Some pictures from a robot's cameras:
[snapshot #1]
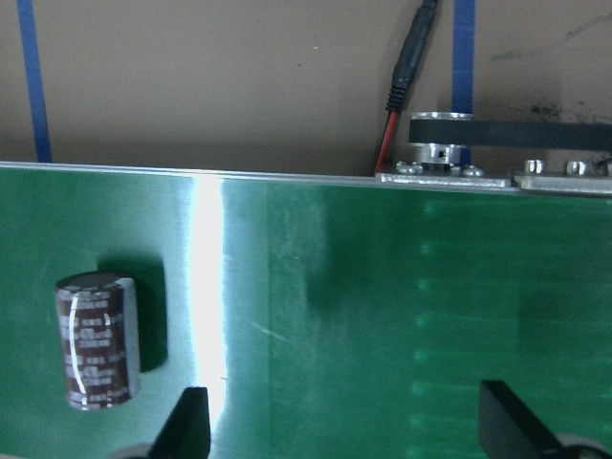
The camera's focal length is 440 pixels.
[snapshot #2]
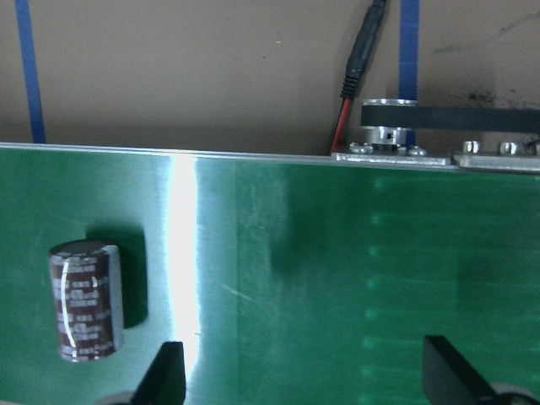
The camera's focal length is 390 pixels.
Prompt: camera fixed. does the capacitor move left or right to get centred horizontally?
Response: right

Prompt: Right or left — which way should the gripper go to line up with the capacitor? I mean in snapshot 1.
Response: left

